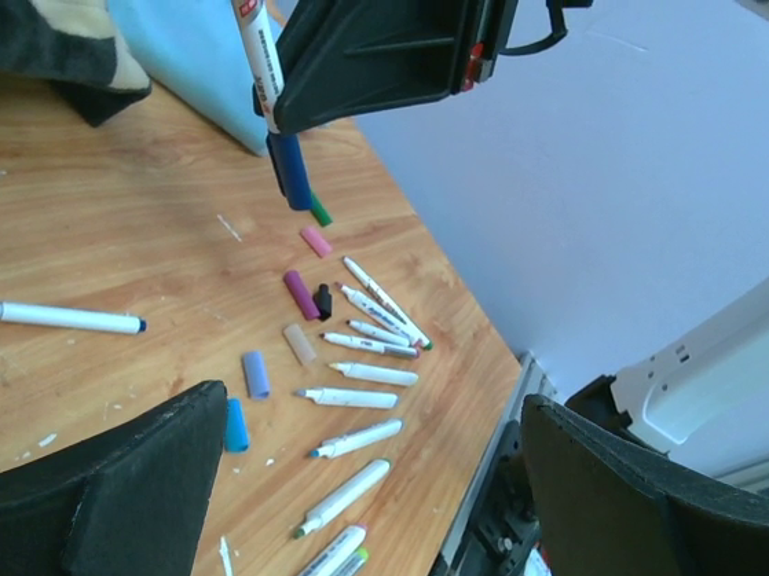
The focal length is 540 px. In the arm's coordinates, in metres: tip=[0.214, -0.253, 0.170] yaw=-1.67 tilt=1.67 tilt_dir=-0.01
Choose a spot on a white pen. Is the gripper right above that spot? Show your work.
White pen: pixel (13, 312)
Spot straight below the gripper: (105, 574)
Error right in the image ≈ -0.088 m
Error up in the image ≈ 0.090 m
Image right, in the arm's axes = (cos(yaw), sin(yaw)) = (cos(-1.67), sin(-1.67)) = (-0.099, -0.995)
Image up, in the arm's axes = (-sin(yaw), cos(yaw)) = (0.995, -0.099)
Move = error right · image right + error up · image up = -0.088 · (-0.099, -0.995) + 0.090 · (0.995, -0.099) = (0.098, 0.079) m
Target = tip + move = (0.214, -0.253) + (0.098, 0.079) = (0.312, -0.174) m
Length of the move = √(0.098² + 0.079²) = 0.126 m
Lined up (within 0.02 m)? 0.126 ≥ 0.02, so no
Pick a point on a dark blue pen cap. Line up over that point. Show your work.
Dark blue pen cap: pixel (253, 364)
Spot straight below the gripper: (105, 574)
Error right in the image ≈ 0.038 m
Error up in the image ≈ 0.145 m
Image right, in the arm's axes = (cos(yaw), sin(yaw)) = (cos(-1.67), sin(-1.67)) = (-0.099, -0.995)
Image up, in the arm's axes = (-sin(yaw), cos(yaw)) = (0.995, -0.099)
Move = error right · image right + error up · image up = 0.038 · (-0.099, -0.995) + 0.145 · (0.995, -0.099) = (0.141, -0.052) m
Target = tip + move = (0.214, -0.253) + (0.141, -0.052) = (0.355, -0.305) m
Length of the move = √(0.141² + (-0.052)²) = 0.150 m
Already lined up (within 0.02 m)? 0.150 ≥ 0.02, so no
